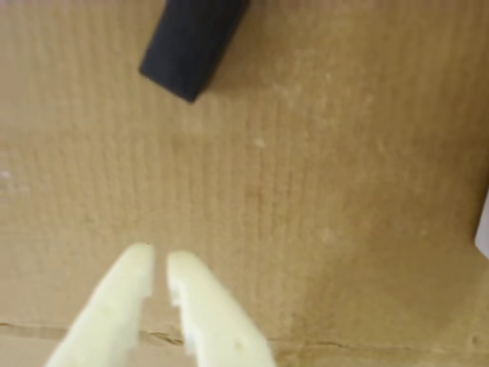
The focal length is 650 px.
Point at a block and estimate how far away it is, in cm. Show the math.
Location: (192, 42)
Edges: (159, 20), (223, 53)
Apparent size = sqrt((223 - 159)^2 + (53 - 20)^2) = 72 px
Actual size ≈ 1.5 cm
Distance from the camera = focal length * actual size / apparent size = 650 * 1.5 / 72 = 13.5 cm
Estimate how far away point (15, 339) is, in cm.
20.3
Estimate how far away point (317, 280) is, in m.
0.190
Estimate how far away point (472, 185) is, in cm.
17.5
